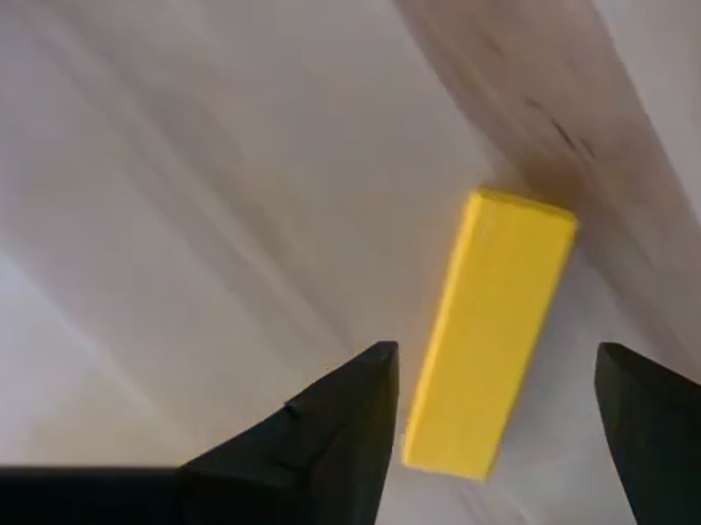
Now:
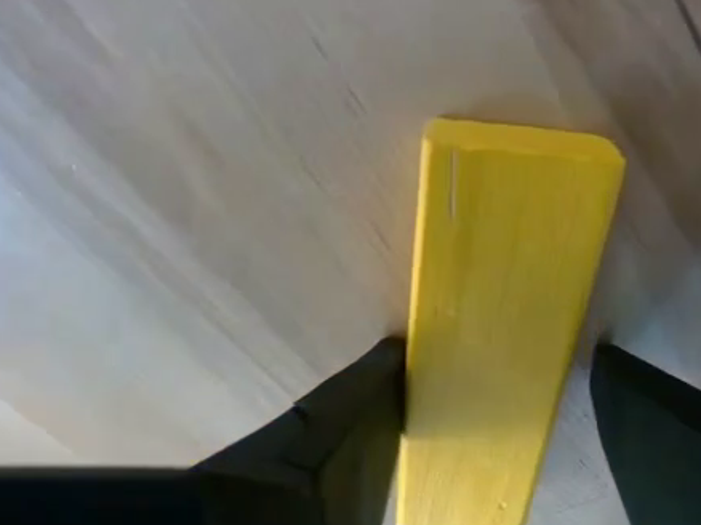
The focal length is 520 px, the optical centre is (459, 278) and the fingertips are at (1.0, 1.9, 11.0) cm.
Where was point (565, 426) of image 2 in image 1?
[528, 396]
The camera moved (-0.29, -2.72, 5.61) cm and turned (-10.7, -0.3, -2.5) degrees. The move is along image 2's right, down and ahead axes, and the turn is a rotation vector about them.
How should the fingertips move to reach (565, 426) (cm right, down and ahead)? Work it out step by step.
In image 1: (528, 396)
Lens distortion: small
Corrected for the turn = (528, 396) rotated by (10.7, 0.3, 2.5) degrees = (526, 300)
Shift in y = 300 − 426 = -126 px
Pixels from centre = 300 − 278 = 22 px
Depth = (focal length × move down − pixels from centre × move ahead) / shift = (520 × (-2.72) − 22 × 5.61) / (-126) = (-1414.4 − 123.42) / (-126) = -1537.82 / (-126) = 12.2 cm
Right of the camera = (x − centre x) × depth / focal length = (565 − 459) × 12.2 / 520 = 2.5 cm
Down from the camera = (y − centre y) × depth / focal length = (426 − 278) × 12.2 / 520 = 3.5 cm
From the fingertips = (right, down, depth) − fingertips = (2.5, 3.5, 12.2) − (1.0, 1.9, 11.0) = (1.5, 1.6, 1.2) cm
If I closed now, would that point be between the fingertips? no
